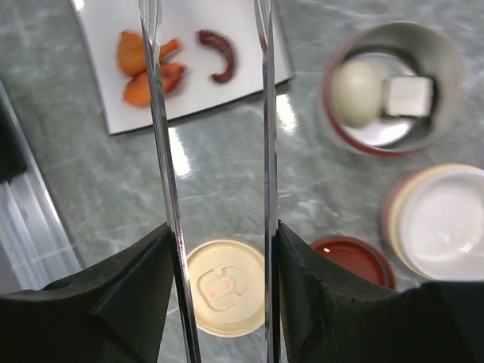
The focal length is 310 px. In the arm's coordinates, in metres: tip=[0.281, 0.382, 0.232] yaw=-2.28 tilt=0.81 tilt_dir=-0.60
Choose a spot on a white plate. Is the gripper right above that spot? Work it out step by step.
White plate: at (103, 17)
Going straight down, the gripper lands at: (253, 192)
Error right in the image ≈ -0.171 m
Error up in the image ≈ 0.199 m
Image right, in the arm's axes = (cos(yaw), sin(yaw)) = (cos(-2.28), sin(-2.28)) = (-0.651, -0.759)
Image up, in the arm's axes = (-sin(yaw), cos(yaw)) = (0.759, -0.651)
Move = error right × image right + error up × image up = -0.171 × (-0.651, -0.759) + 0.199 × (0.759, -0.651) = (0.262, 0.000) m
Goal = tip + move = (0.281, 0.382) + (0.262, 0.000) = (0.543, 0.382) m
Length of the move = √(0.262² + 0.000²) = 0.262 m
Lined up (within 0.02 m)? 0.262 ≥ 0.02, so no
